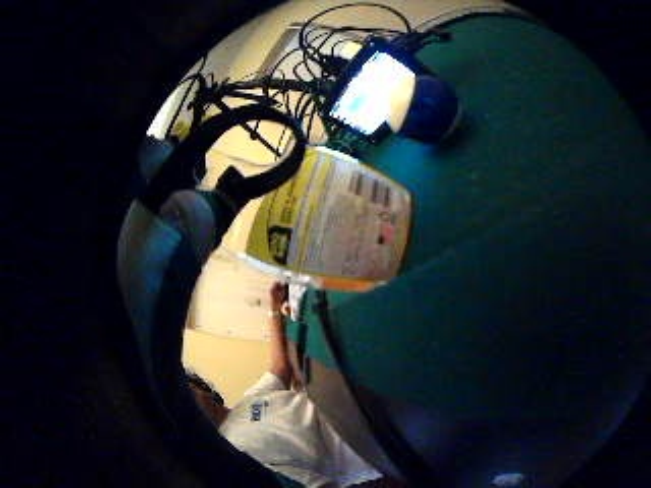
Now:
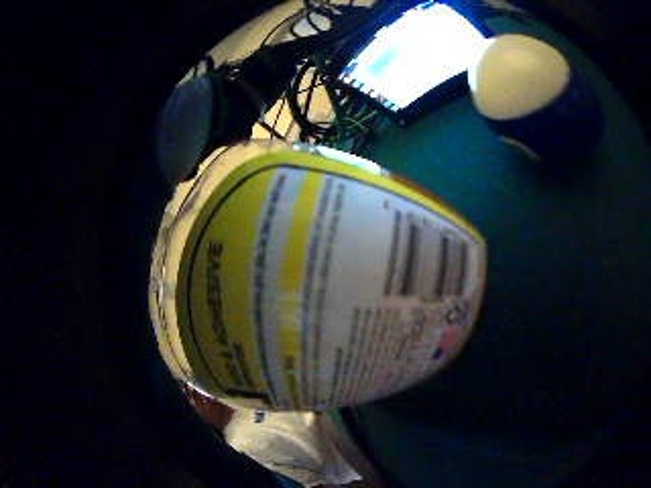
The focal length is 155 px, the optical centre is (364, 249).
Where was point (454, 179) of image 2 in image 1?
[394, 169]
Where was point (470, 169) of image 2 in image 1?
[402, 161]
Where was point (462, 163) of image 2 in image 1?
[398, 159]
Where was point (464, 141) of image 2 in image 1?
[401, 146]
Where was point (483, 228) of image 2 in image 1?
[405, 189]
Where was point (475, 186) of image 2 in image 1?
[402, 169]
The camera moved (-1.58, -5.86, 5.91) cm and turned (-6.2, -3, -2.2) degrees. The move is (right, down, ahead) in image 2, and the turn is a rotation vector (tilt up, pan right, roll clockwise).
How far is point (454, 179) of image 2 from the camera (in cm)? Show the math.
Same point in image 1: (394, 169)
Lens distortion: too large to triangulate
Depth ≈ 8.9 cm
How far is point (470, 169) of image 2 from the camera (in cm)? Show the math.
Same point in image 1: (402, 161)
Lens distortion: too large to triangulate
Depth ≈ 7.8 cm
